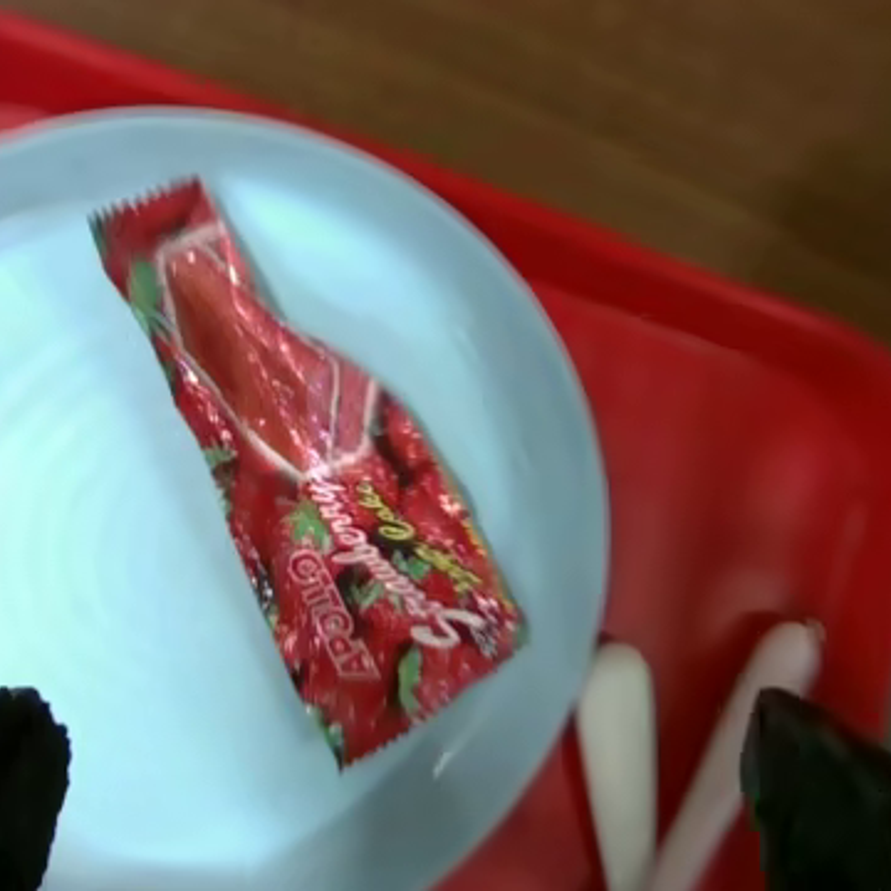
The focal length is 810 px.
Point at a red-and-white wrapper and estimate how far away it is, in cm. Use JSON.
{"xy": [318, 496], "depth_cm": 18.4}
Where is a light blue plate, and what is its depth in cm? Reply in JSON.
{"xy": [58, 545], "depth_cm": 18.4}
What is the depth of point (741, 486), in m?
0.230
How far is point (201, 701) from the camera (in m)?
0.195
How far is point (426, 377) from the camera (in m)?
0.199
